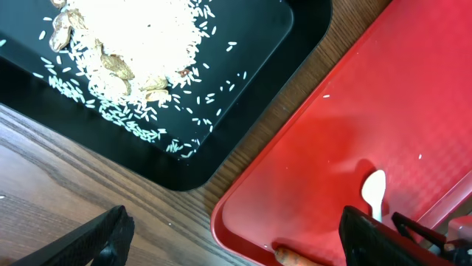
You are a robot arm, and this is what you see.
Operator: How far away from the fingertips is the spoon at (374, 193)?
Robot: approx 0.269 m
Operator: What's the remaining forward stroke to the pale crumbs at (126, 44)?
Robot: Roughly 0.110 m.
Operator: How far must I translate sideways so my jaws align with the pale crumbs at (126, 44)?
Robot: Roughly 0.078 m to the left.
Operator: how about the pale crumbs at (126, 44), up or down from the gripper axis in the gripper cam?
Robot: The gripper should go up.
